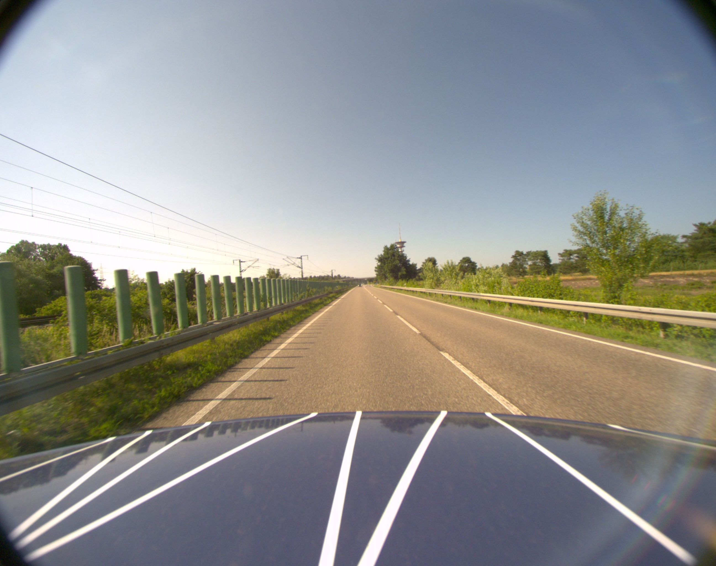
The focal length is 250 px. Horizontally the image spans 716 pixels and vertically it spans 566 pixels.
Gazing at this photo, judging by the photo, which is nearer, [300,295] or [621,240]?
[621,240]

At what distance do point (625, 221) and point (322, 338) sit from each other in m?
11.7

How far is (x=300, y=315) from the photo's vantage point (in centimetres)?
1292

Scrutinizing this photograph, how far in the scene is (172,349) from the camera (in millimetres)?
4571

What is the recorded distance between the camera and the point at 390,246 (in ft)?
230

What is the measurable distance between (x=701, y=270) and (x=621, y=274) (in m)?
74.0

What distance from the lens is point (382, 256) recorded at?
68.4 meters

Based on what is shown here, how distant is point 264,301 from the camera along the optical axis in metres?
9.98

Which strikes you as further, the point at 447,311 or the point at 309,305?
the point at 309,305

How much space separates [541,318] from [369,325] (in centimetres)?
670

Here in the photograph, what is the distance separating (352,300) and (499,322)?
16002 millimetres

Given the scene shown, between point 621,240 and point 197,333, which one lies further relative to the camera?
point 621,240

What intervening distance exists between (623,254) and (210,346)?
13.3 meters

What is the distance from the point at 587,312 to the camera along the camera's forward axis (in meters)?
7.57

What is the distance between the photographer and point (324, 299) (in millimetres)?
24821

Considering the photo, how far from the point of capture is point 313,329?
31.3ft

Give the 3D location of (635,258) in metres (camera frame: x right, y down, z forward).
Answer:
(9.02, -0.89, 8.21)

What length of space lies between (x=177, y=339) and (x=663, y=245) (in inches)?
521

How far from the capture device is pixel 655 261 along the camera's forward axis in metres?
7.81

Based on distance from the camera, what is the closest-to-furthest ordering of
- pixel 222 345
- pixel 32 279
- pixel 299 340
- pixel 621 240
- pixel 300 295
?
pixel 222 345 → pixel 299 340 → pixel 621 240 → pixel 300 295 → pixel 32 279

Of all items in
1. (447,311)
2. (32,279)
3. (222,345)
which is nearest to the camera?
(222,345)

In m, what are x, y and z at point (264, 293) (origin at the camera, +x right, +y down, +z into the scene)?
(-3.79, 0.32, 10.00)

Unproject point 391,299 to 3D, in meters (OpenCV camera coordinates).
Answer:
(3.02, 1.25, 23.62)
